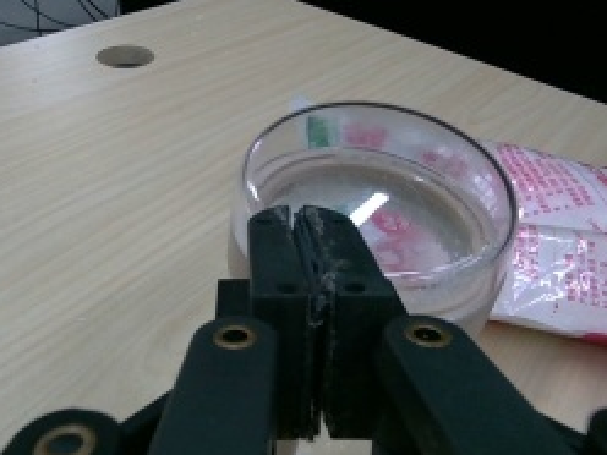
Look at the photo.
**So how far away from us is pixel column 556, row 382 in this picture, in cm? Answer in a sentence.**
Its depth is about 24.4 cm.

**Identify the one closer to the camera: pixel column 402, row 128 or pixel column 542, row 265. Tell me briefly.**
Going with pixel column 402, row 128.

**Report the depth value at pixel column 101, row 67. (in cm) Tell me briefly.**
41.6 cm from the camera.

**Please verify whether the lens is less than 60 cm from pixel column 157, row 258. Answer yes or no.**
Yes

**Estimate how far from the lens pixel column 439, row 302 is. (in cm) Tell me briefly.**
Roughly 12.1 cm.

